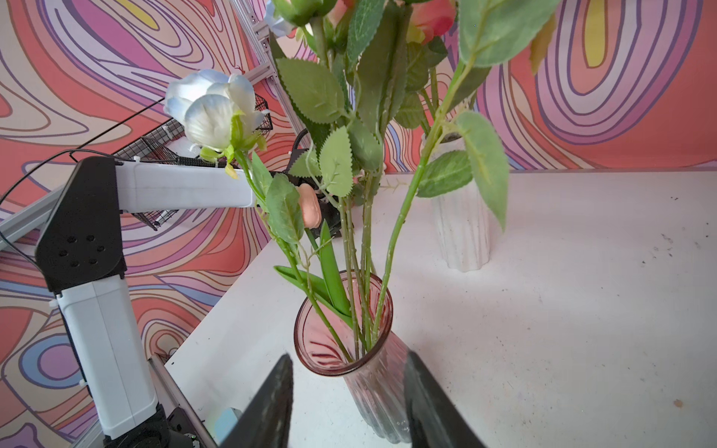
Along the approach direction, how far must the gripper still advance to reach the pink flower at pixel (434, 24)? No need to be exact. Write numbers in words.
Two hundred millimetres.

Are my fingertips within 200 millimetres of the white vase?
No.

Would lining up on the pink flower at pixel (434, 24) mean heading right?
Yes.

